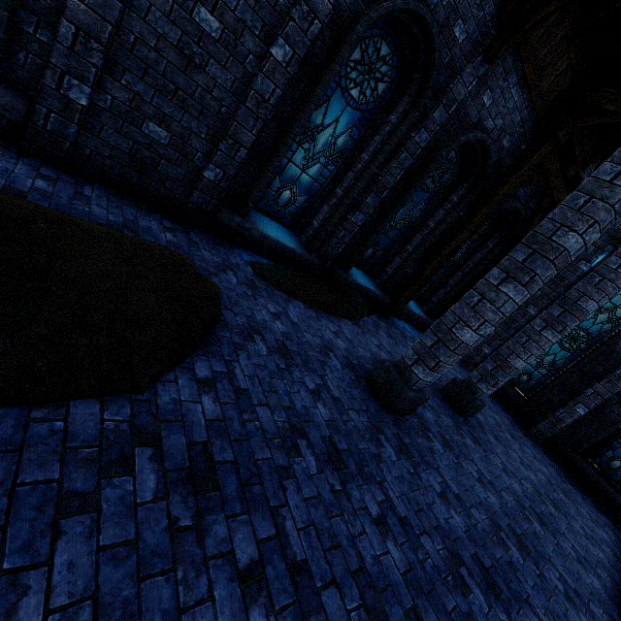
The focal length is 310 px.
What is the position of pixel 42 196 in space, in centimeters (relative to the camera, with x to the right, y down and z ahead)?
(-300, -127, 347)

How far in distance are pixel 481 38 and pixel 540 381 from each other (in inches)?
385

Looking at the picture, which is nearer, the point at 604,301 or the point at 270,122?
the point at 270,122

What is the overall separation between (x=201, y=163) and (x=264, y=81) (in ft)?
4.94

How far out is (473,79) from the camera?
579 cm

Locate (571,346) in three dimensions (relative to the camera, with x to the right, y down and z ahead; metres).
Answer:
(8.37, 1.16, 9.94)

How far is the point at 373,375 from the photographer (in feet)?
16.5

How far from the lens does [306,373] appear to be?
4.15m

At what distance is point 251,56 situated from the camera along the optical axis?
4281 mm

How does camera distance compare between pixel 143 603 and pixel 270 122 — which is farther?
pixel 270 122

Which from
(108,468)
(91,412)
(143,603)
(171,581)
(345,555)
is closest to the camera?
(143,603)

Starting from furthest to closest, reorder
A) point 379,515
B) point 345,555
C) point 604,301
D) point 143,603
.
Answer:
point 604,301 > point 379,515 > point 345,555 > point 143,603

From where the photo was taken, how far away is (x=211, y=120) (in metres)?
4.57

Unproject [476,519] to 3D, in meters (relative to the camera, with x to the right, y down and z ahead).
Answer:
(2.18, 2.74, 4.06)

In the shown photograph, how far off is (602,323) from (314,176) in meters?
10.0

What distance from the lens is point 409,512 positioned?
3.33 metres

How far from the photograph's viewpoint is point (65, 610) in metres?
1.37

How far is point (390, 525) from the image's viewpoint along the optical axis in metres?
3.00

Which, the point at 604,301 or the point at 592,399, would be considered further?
the point at 592,399

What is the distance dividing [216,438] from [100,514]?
918 millimetres

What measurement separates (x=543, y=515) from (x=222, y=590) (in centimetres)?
637

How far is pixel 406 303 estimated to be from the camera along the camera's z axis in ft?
31.3

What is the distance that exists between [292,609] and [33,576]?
1.42 m
